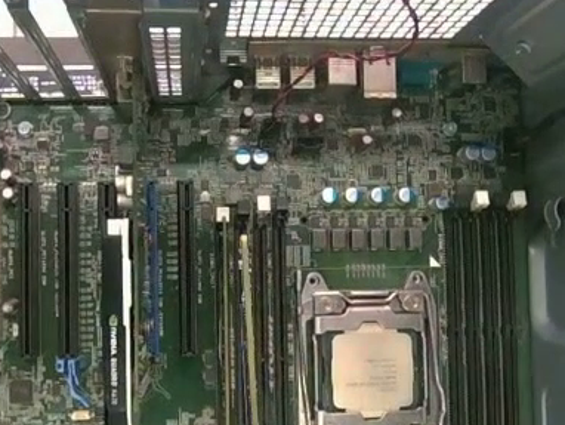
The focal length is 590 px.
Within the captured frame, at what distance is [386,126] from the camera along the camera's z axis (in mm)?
330

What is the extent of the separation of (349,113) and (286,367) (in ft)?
0.46

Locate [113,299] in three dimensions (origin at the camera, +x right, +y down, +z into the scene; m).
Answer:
(-0.068, 0.035, 0.230)

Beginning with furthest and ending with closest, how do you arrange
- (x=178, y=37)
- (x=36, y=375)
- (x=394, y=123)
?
(x=394, y=123) → (x=36, y=375) → (x=178, y=37)

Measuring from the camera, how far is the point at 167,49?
0.24m

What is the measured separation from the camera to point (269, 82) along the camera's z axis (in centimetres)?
30.7

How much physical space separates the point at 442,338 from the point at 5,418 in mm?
234

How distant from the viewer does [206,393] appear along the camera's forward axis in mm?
298

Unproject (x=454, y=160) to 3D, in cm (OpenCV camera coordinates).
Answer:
(9.3, -2.8, 33.4)

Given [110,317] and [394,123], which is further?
[394,123]

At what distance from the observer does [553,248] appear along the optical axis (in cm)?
32.0

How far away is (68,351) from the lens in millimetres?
284

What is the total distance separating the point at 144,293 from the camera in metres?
0.28

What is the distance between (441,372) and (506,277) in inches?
2.45

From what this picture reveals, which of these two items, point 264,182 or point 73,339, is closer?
point 73,339

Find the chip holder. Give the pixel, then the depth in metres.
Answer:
(371, 372), 0.305 metres

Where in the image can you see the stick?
(249, 335)

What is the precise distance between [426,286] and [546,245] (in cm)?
6.7

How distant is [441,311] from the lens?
12.74 inches
